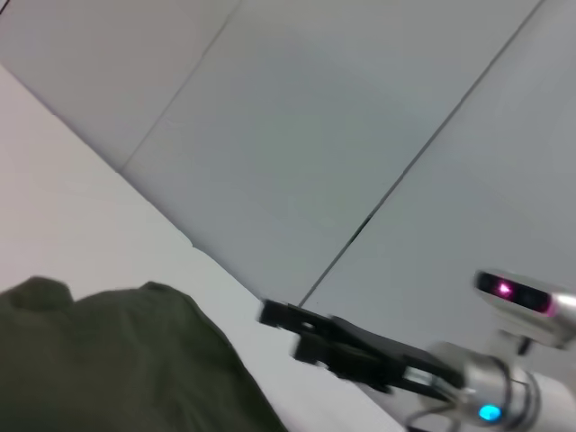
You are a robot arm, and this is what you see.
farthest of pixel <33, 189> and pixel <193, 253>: pixel <193, 253>
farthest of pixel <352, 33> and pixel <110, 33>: pixel <110, 33>
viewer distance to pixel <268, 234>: 0.84 m
